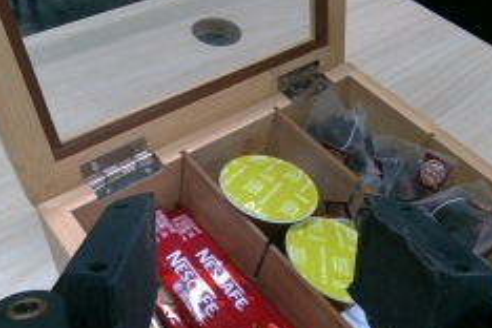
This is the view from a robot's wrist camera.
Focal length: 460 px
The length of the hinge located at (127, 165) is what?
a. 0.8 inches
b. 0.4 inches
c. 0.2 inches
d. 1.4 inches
d. 1.4 inches

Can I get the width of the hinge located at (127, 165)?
0.7 inches

